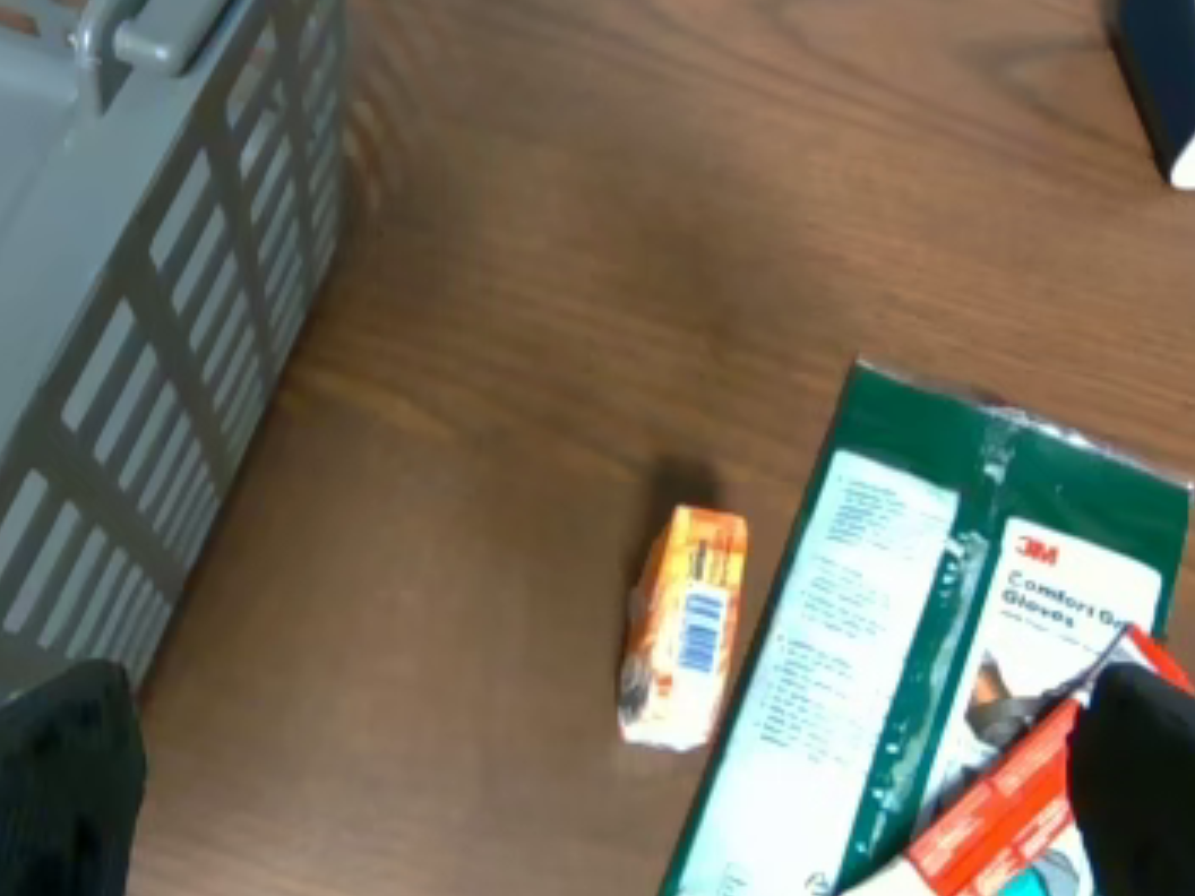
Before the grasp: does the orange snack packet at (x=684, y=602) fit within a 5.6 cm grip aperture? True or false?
true
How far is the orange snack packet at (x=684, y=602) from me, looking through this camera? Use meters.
0.363 m
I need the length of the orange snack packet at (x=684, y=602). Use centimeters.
7.7 cm
